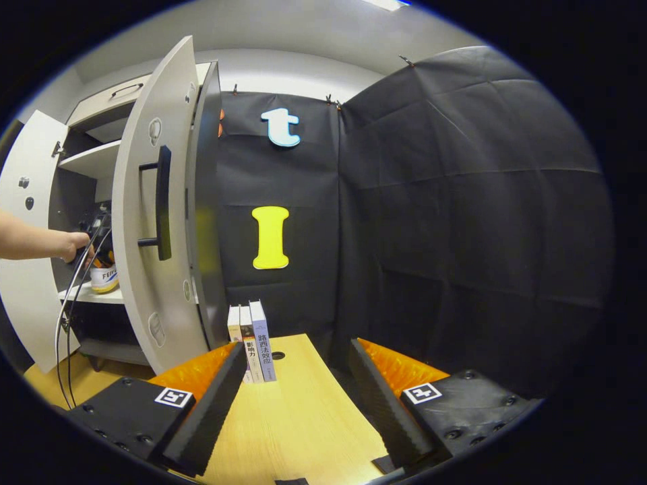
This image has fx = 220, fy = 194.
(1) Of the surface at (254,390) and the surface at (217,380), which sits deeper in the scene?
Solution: The surface at (254,390)
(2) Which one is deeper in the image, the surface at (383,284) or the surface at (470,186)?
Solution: The surface at (383,284)
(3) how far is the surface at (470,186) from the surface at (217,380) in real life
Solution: 73.3 centimetres
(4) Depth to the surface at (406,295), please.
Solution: 77.0 centimetres
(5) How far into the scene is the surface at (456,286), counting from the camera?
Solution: 58.9 centimetres
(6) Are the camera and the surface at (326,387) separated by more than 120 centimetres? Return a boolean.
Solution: False
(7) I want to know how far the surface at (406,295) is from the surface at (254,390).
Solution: 64.6 centimetres
